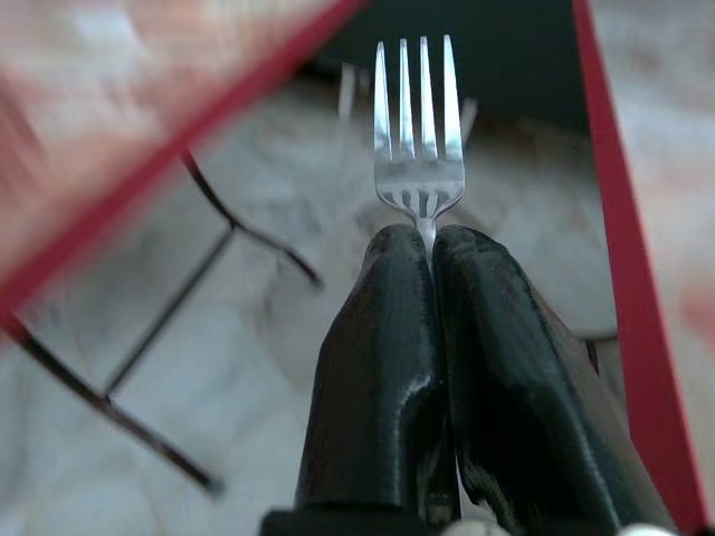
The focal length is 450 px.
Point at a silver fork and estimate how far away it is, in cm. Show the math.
Position in the image: (422, 183)
Endpoints: (374, 153), (460, 149)
Size in the image = √((460 - 374)² + (153 - 149)²) = 86 px
True size ≈ 2.2 cm
Distance from the camera = focal length × true size / size in the image = 450 × 2.2 / 86 = 11.5 cm
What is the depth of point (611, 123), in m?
0.201
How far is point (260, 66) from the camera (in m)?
0.181
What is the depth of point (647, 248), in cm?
14.2
